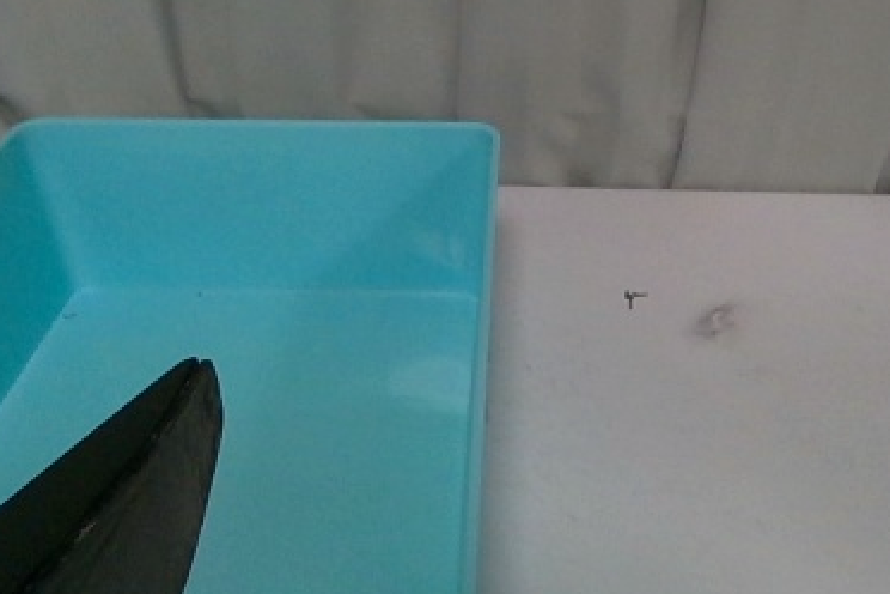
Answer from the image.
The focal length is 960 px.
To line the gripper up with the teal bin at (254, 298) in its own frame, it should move 142 millimetres to the left and 248 millimetres down.
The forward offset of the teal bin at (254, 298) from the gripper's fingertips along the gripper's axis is 330 millimetres.
